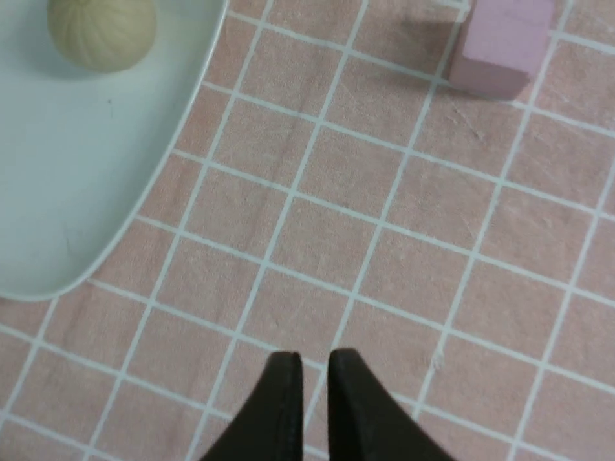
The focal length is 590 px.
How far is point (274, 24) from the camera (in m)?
0.314
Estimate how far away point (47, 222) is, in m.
0.309
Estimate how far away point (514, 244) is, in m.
0.292
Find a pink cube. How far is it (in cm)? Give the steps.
Location: (502, 39)
Edges: (461, 31), (544, 54)
Span in the image = sqrt((544 - 461)^2 + (54 - 31)^2) = 86 px
Physical span ≈ 3.8 cm
Depth = focal length * physical span / span in the image = 590 * 3.8 / 86 = 26.1 cm
